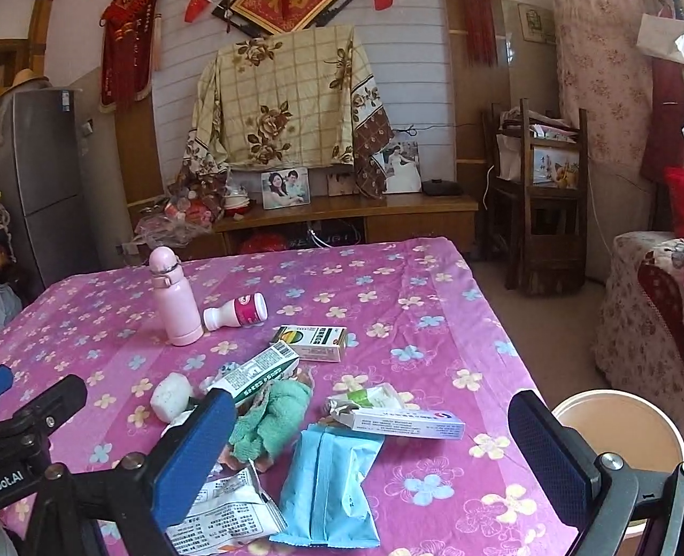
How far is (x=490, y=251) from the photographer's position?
5.754 ft

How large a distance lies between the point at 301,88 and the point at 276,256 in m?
1.070

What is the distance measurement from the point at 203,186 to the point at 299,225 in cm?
56.5

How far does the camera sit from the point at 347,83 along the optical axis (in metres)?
1.397

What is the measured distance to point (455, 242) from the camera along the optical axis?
155.5 cm

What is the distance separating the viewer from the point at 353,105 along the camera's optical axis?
141.5 centimetres

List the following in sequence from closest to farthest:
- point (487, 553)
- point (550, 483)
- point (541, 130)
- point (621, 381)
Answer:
1. point (550, 483)
2. point (487, 553)
3. point (621, 381)
4. point (541, 130)

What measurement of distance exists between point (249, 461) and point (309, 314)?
0.318 m

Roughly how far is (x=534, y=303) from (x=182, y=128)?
2122 millimetres

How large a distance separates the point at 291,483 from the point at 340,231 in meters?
1.464

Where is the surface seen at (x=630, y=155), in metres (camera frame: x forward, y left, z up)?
(1.047, -1.371, 0.625)

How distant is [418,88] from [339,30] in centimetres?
53.6

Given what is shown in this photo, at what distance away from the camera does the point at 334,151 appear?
149.0 centimetres

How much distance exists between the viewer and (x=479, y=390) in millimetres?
357

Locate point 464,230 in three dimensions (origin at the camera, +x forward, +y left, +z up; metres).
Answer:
(1.519, -0.595, 0.236)

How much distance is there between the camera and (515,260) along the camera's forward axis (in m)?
1.396

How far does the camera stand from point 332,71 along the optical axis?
1.412 meters

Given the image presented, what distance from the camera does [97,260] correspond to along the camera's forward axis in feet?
5.518

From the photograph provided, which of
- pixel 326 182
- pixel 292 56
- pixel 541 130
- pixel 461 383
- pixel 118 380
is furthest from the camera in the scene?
pixel 326 182

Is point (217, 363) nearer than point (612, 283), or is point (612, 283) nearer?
point (217, 363)

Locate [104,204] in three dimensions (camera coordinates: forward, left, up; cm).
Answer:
(184.7, 170.1, 53.8)

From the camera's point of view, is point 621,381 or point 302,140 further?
point 302,140

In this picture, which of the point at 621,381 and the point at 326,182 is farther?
the point at 326,182
